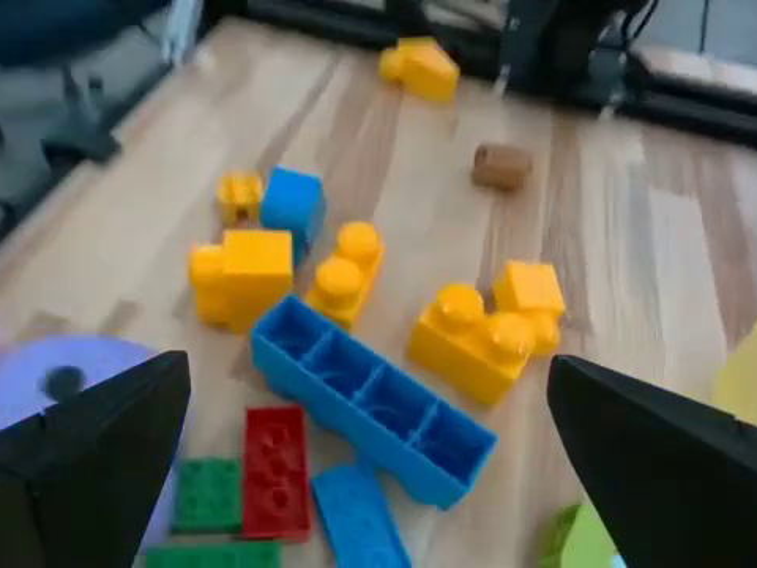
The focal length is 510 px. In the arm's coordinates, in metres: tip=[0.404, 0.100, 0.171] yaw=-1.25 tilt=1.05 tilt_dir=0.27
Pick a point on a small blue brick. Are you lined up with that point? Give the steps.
Small blue brick: at (360, 526)
Where the gripper would land, going straight down: (311, 558)
Gap right in the image ≈ 0.023 m
Gap up in the image ≈ 0.012 m
Image right, in the arm's axes = (cos(yaw), sin(yaw)) = (cos(-1.25), sin(-1.25)) = (0.315, -0.949)
Image up, in the arm's axes = (-sin(yaw), cos(yaw)) = (0.949, 0.315)
Move = gap right × image right + gap up × image up = 0.023 × (0.315, -0.949) + 0.012 × (0.949, 0.315) = (0.019, -0.018) m
Target = tip + move = (0.404, 0.100) + (0.019, -0.018) = (0.423, 0.082) m
Distance to move = √(0.019² + (-0.018)²) = 0.026 m
Lined up (within 0.02 m)? 0.026 ≥ 0.02, so no
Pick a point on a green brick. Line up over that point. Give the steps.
Green brick: at (208, 497)
Where the gripper would land, going straight down: (311, 558)
Gap right in the image ≈ -0.052 m
Gap up in the image ≈ 0.021 m
Image right, in the arm's axes = (cos(yaw), sin(yaw)) = (cos(-1.25), sin(-1.25)) = (0.315, -0.949)
Image up, in the arm's axes = (-sin(yaw), cos(yaw)) = (0.949, 0.315)
Move = gap right × image right + gap up × image up = -0.052 × (0.315, -0.949) + 0.021 × (0.949, 0.315) = (0.004, 0.056) m
Target = tip + move = (0.404, 0.100) + (0.004, 0.056) = (0.408, 0.156) m
Distance to move = √(0.004² + 0.056²) = 0.056 m
Lined up to begin with (within 0.02 m)? 0.056 ≥ 0.02, so no
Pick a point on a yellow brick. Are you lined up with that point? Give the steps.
Yellow brick: at (346, 273)
Where the gripper would land, going straight down: (311, 558)
Gap right in the image ≈ 0.013 m
Gap up in the image ≈ 0.138 m
Image right, in the arm's axes = (cos(yaw), sin(yaw)) = (cos(-1.25), sin(-1.25)) = (0.315, -0.949)
Image up, in the arm's axes = (-sin(yaw), cos(yaw)) = (0.949, 0.315)
Move = gap right × image right + gap up × image up = 0.013 × (0.315, -0.949) + 0.138 × (0.949, 0.315) = (0.135, 0.031) m
Target = tip + move = (0.404, 0.100) + (0.135, 0.031) = (0.539, 0.131) m
Distance to move = √(0.135² + 0.031²) = 0.139 m
Lined up (within 0.02 m)? 0.139 ≥ 0.02, so no
